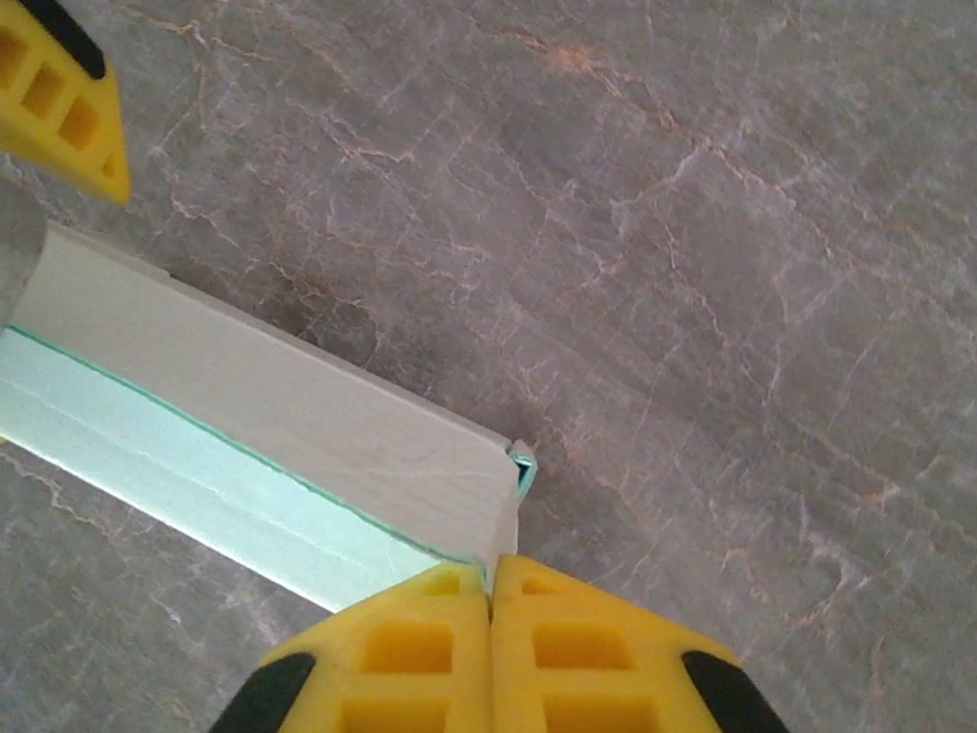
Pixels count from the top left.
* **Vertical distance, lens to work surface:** 21.5 cm
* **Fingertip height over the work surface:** 11.8 cm
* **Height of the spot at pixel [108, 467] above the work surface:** 10.5 cm
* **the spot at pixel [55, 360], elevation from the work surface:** 10.4 cm
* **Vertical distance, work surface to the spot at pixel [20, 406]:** 10.4 cm
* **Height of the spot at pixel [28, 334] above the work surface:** 10.4 cm
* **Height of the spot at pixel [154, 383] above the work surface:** 10.4 cm
